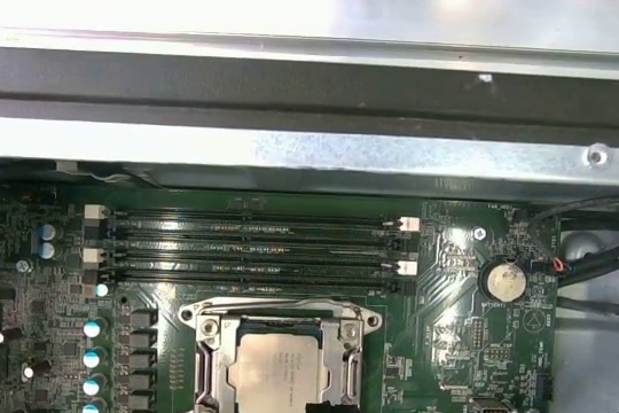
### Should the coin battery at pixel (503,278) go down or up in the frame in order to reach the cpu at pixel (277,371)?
down

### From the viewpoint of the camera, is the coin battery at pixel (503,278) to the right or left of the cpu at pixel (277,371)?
right

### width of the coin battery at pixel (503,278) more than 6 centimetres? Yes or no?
No.

